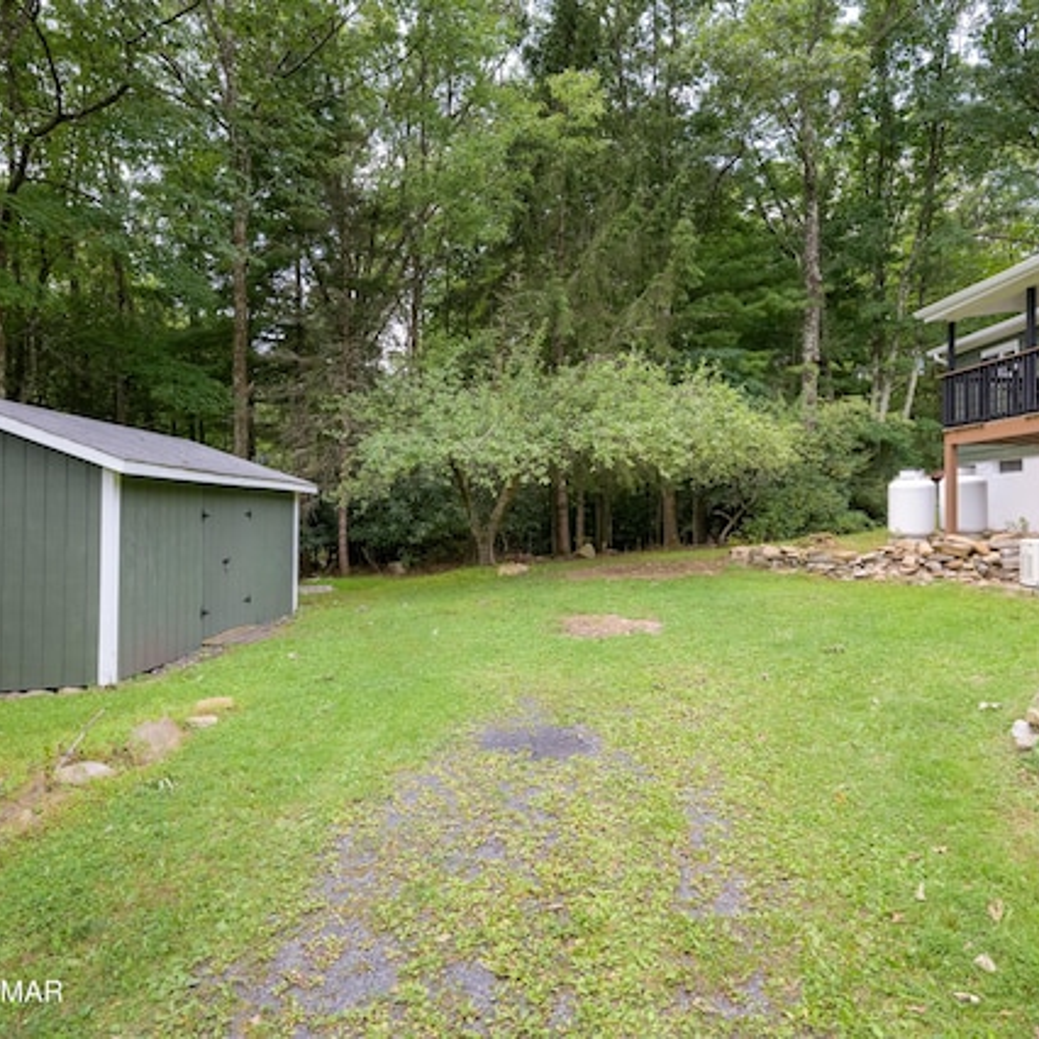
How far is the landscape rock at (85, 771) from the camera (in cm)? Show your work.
Endpoints: (54, 777), (113, 768)
Physical size ≈ 35.2 cm
Size in the image = sqrt((113 - 54)^2 + (777 - 768)^2) = 60 px
Focal length ≈ 650 px
Depth = focal length * physical size / size in the image = 650 * 35.2 / 60 = 381.3 cm
